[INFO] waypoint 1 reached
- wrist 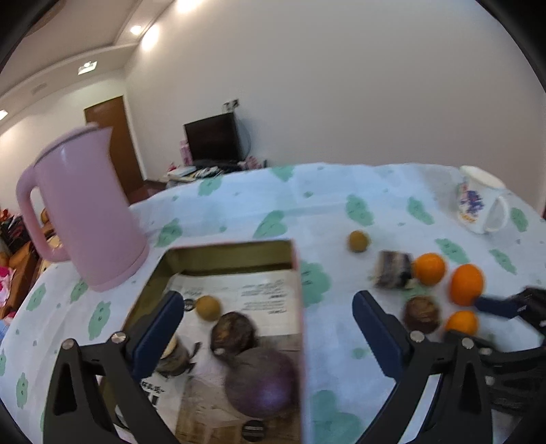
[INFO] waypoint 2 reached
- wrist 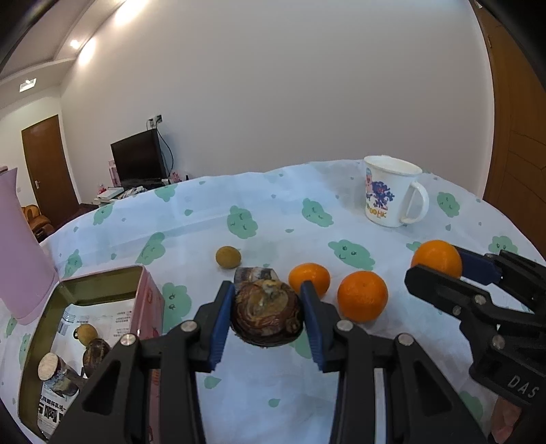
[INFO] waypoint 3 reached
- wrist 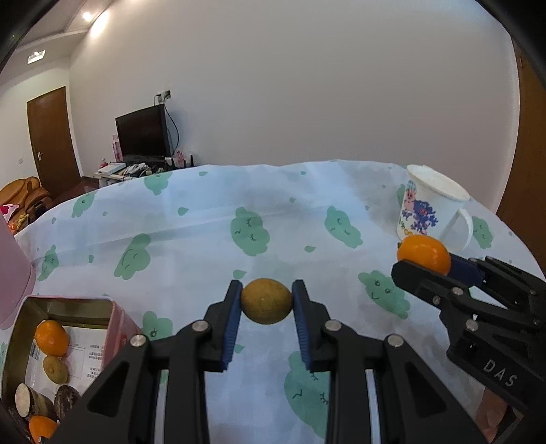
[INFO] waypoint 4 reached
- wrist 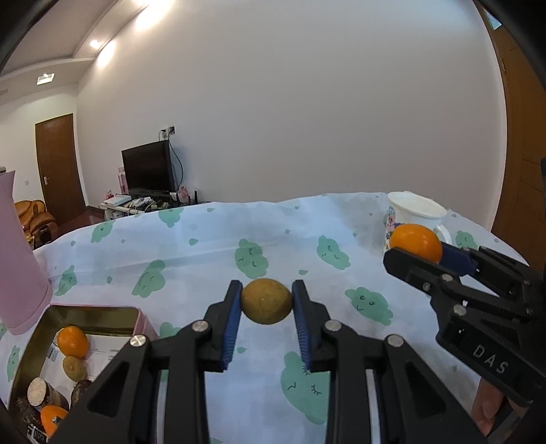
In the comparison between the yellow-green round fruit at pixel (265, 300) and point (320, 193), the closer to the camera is the yellow-green round fruit at pixel (265, 300).
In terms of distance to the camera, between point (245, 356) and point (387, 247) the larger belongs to point (387, 247).
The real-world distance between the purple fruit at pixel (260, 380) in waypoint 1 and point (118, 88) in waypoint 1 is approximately 4722 millimeters.
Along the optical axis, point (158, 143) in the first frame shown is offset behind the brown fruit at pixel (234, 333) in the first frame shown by 2485 millimeters.
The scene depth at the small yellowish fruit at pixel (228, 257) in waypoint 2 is 233 millimeters.
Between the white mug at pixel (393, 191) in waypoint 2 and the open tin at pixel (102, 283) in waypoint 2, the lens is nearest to the open tin.
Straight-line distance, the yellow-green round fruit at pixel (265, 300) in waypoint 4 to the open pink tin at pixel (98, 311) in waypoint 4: 178 millimeters.
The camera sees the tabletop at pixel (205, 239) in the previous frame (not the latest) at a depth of 237 millimeters.
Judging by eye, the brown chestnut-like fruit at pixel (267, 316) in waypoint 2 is 94 millimeters from the camera.
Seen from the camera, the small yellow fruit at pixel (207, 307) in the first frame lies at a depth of 178 millimeters.
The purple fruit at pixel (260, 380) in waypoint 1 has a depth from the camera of 97 millimeters.
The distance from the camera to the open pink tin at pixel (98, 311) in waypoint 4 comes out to 146 millimeters.
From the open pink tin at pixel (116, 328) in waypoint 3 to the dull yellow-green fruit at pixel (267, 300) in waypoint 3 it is 106 millimeters.
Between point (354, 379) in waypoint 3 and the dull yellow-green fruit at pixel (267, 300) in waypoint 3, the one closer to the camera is point (354, 379) in waypoint 3.
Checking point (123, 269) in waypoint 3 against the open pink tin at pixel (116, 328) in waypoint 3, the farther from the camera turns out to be point (123, 269) in waypoint 3.
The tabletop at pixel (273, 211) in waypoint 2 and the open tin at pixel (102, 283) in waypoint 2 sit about 268 millimeters from each other.
